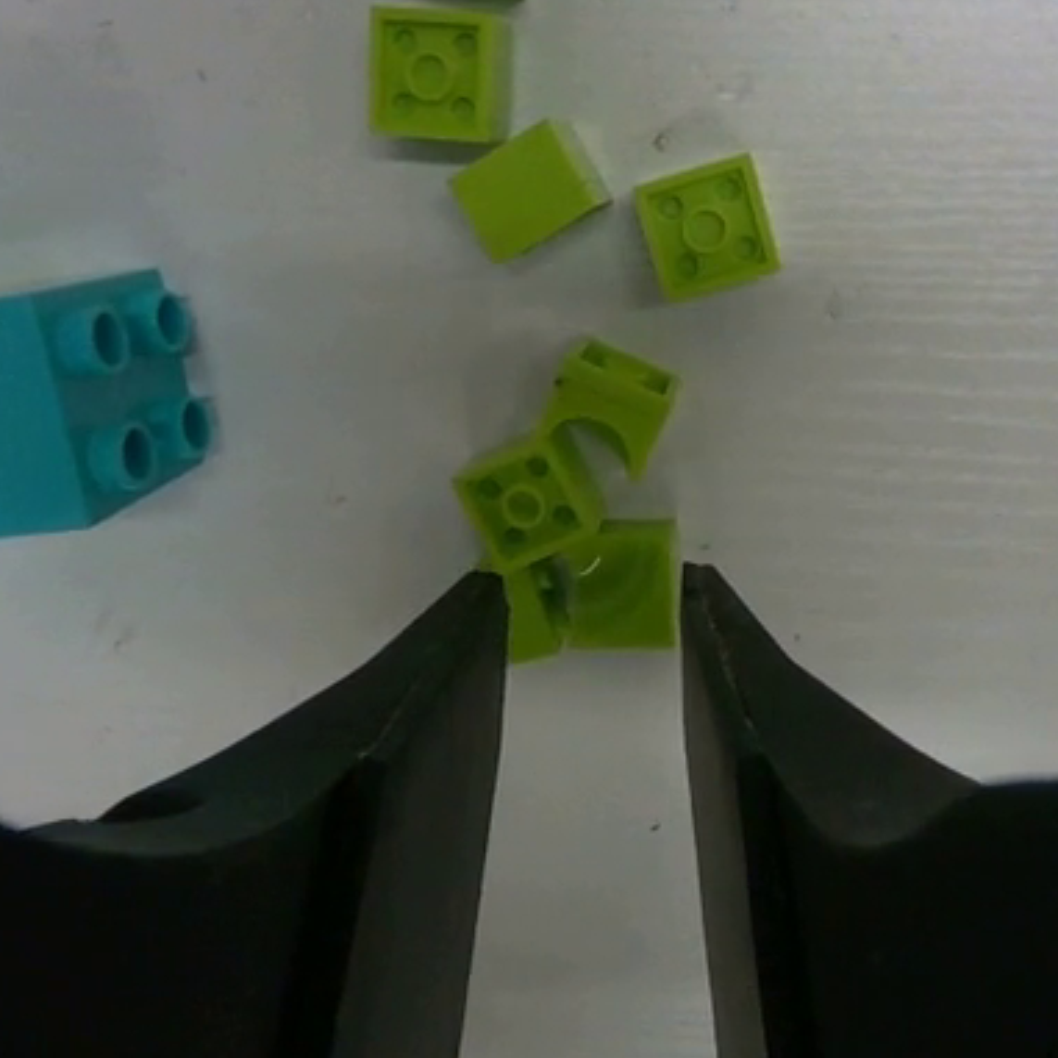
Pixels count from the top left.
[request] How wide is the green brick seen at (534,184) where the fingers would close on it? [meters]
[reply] ~0.017 meters
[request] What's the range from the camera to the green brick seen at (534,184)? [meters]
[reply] ~0.141 meters
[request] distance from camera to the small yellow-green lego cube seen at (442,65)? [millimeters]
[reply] ~142 millimeters
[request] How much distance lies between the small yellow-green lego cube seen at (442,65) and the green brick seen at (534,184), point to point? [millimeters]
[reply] ~20 millimeters
